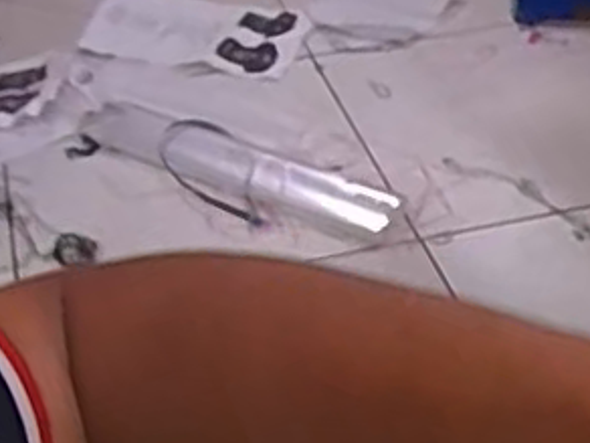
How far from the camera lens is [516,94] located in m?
1.35

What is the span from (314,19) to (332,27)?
0.113ft

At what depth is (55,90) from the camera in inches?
53.92

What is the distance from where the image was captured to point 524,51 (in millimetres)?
1474

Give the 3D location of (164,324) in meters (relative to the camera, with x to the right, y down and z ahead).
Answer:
(-0.035, 0.028, 0.313)

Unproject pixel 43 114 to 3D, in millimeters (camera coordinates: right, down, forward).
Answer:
(-296, -126, 1346)

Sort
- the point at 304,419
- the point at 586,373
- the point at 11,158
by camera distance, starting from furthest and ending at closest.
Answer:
the point at 11,158
the point at 304,419
the point at 586,373

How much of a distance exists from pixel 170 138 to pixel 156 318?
99.7 centimetres

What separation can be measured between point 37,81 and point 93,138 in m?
0.15

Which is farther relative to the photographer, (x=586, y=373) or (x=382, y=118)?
(x=382, y=118)

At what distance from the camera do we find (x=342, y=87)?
1415 millimetres

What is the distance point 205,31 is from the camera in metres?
1.55

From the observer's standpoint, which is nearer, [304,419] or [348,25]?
[304,419]

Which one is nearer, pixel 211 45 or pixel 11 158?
pixel 11 158

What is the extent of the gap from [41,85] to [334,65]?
0.37 metres

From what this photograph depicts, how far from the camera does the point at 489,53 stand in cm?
145.9

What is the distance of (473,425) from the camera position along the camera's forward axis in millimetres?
229

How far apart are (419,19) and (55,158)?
0.52m

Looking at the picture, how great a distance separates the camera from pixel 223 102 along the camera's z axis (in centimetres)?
137.7

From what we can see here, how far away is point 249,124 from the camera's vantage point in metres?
1.35

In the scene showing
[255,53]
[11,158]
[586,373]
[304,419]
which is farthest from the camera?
[255,53]

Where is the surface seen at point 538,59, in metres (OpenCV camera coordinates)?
(0.302, -0.201, 1.428)

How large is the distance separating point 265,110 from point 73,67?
0.26m
